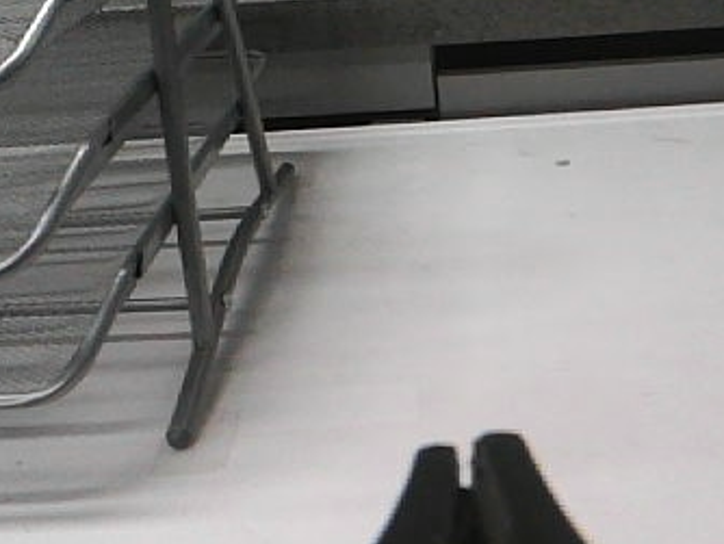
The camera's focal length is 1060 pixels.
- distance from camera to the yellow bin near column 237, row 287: not found
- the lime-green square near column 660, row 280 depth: no lime-green square in this image
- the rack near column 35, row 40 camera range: 379 millimeters
